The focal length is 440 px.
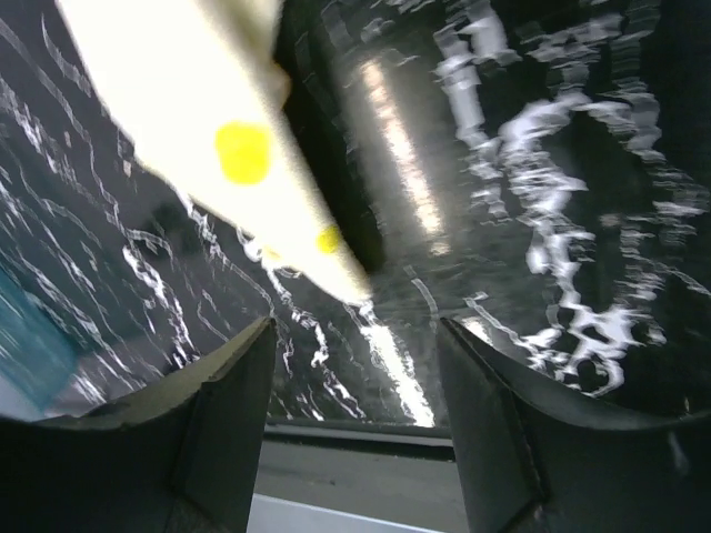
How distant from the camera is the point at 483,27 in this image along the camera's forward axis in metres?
0.165

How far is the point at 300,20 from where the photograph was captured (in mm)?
189

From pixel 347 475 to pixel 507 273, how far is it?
11.96 inches

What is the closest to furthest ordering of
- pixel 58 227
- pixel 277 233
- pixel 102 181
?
pixel 277 233 → pixel 102 181 → pixel 58 227

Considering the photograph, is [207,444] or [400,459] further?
[400,459]

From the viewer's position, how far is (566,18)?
154 mm

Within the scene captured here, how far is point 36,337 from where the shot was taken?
50.4 centimetres

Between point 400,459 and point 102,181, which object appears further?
point 400,459

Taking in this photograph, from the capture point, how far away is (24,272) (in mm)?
440

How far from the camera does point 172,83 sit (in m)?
0.191

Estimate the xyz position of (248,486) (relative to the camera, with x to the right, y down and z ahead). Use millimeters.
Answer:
(-30, 57, 114)

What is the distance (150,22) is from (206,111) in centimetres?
4.0

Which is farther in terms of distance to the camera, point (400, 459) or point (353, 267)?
point (400, 459)

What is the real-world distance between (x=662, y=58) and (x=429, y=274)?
140 mm

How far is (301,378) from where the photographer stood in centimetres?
36.2

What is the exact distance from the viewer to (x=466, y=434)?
0.367ft

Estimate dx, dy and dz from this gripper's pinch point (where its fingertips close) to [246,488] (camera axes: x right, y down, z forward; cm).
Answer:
(-2.8, 3.7, -3.8)

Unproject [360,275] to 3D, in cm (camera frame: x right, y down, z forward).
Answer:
(0.0, 0.3, 25.2)

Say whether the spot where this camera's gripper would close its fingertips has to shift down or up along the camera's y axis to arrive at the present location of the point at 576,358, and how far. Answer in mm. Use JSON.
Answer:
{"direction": "down", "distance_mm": 30}

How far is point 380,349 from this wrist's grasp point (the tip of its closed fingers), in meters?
0.157

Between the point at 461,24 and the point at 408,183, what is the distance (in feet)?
0.241

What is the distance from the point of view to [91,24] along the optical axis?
202mm

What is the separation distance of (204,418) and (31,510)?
0.127ft

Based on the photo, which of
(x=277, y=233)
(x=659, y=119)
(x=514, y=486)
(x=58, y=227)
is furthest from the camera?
(x=58, y=227)

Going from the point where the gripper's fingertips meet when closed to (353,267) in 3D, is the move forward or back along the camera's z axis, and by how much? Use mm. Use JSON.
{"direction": "forward", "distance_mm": 94}

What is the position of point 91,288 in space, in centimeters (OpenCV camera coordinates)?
(-25.3, 1.6, 40.6)
